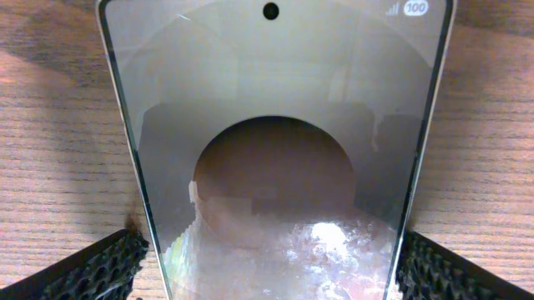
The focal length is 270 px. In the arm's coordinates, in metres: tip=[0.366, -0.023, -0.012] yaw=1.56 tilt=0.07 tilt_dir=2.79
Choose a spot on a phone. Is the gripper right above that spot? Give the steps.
Phone: at (277, 90)
Spot straight below the gripper: (266, 245)
Offset right in the picture ≈ 0.001 m
Offset up in the picture ≈ 0.055 m
Picture right, in the arm's axes = (cos(yaw), sin(yaw)) = (cos(1.56), sin(1.56)) = (0.011, 1.000)
Picture up, in the arm's axes = (-sin(yaw), cos(yaw)) = (-1.000, 0.011)
Move = offset right * picture right + offset up * picture up = 0.001 * (0.011, 1.000) + 0.055 * (-1.000, 0.011) = (-0.055, 0.002) m
Goal = tip + move = (0.366, -0.023) + (-0.055, 0.002) = (0.311, -0.021) m
Distance to move = sqrt((-0.055)^2 + 0.002^2) = 0.055 m
Lined up (within 0.02 m)? 0.055 >= 0.02, so no
